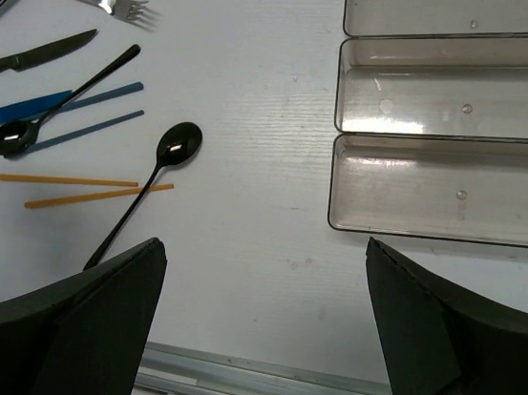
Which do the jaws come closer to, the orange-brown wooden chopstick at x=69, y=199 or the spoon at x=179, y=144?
The spoon.
